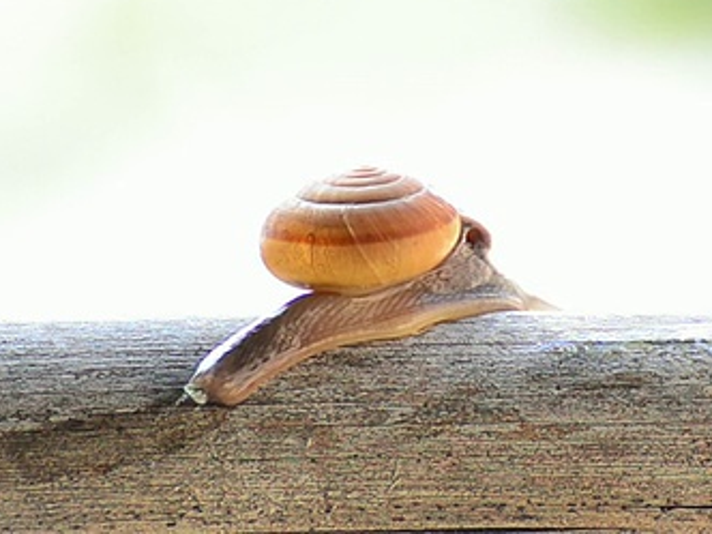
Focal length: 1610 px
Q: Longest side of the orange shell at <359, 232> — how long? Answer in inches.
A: 0.7 inches end to end.
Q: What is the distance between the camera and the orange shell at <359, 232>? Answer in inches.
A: About 5.4 inches.
